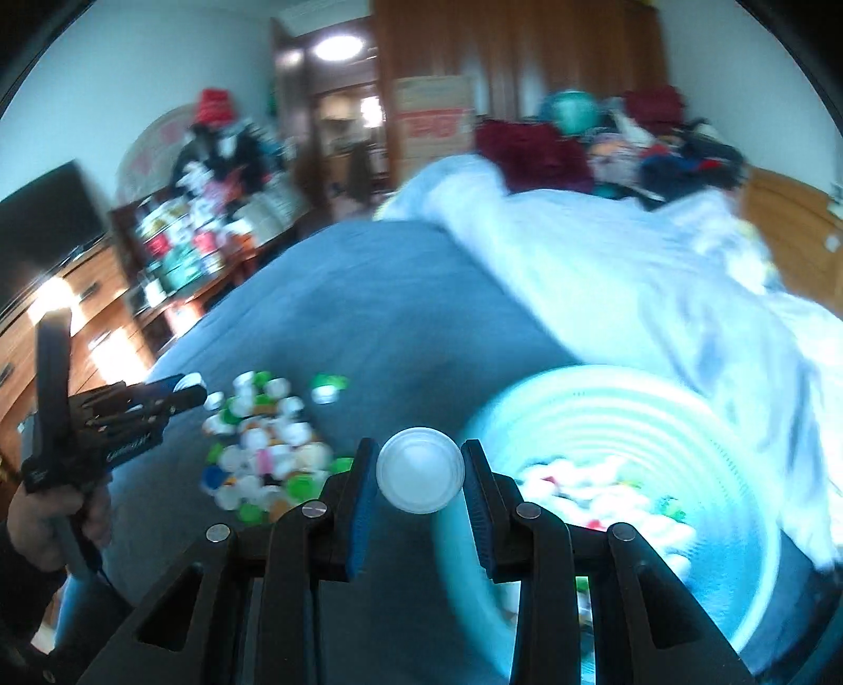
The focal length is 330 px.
- Give an estimate of the distance between the light blue perforated basket near [584, 414] and the white cap near [420, 462]. In centimeters, please.
- Best guess: 30.7 cm.
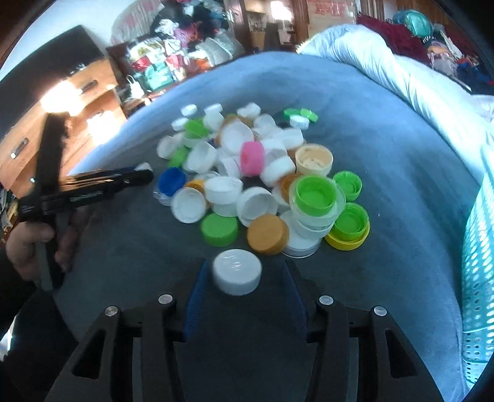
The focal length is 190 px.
- Give an estimate of the distance between the blue blanket near [246, 352] and the white cap near [237, 270]. In centimeters, please.
- Best guess: 5.8 cm.
